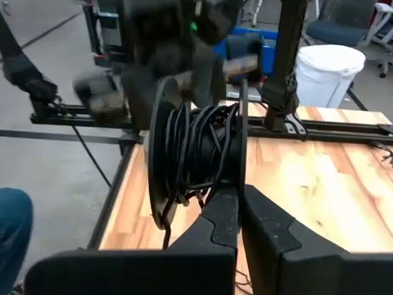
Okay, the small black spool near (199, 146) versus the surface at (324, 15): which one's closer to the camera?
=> the small black spool near (199, 146)
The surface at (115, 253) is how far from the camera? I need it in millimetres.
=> 36 millimetres
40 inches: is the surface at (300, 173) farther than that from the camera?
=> no
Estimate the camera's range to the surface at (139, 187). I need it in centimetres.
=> 55.8 centimetres
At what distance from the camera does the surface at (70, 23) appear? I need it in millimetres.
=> 3718 millimetres
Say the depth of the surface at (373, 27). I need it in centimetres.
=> 251.8 centimetres
